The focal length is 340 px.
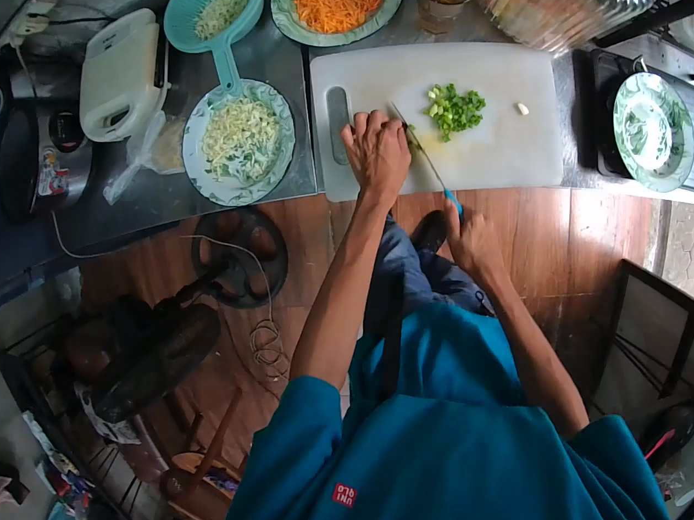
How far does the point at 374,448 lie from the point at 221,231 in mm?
1294

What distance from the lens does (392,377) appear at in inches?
17.43

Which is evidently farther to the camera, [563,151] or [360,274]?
[563,151]

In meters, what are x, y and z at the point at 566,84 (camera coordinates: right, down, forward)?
(0.355, -0.307, 0.420)

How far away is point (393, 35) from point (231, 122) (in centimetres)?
30.6

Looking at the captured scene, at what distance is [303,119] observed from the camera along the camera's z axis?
0.538m

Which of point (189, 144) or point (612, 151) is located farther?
point (189, 144)

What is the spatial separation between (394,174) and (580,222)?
1.147 m

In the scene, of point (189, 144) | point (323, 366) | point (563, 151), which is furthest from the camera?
point (189, 144)

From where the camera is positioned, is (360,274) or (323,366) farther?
(360,274)

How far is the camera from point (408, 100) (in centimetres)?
47.9

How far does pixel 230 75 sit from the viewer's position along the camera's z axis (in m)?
0.428

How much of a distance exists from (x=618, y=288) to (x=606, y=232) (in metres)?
0.269

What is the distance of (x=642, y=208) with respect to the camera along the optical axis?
42.16 inches

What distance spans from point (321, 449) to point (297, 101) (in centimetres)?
51.2

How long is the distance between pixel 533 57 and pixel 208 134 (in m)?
0.567

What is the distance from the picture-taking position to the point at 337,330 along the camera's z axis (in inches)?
14.45

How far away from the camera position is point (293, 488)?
0.222 m

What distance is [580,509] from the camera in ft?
0.488

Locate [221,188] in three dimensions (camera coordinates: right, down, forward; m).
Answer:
(-0.220, -0.127, 0.553)

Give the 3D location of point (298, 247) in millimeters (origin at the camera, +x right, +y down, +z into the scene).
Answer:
(-199, -53, 1381)

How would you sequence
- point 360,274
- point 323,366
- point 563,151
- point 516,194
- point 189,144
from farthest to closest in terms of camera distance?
point 516,194 → point 189,144 → point 563,151 → point 360,274 → point 323,366

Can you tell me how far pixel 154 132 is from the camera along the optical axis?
0.442m
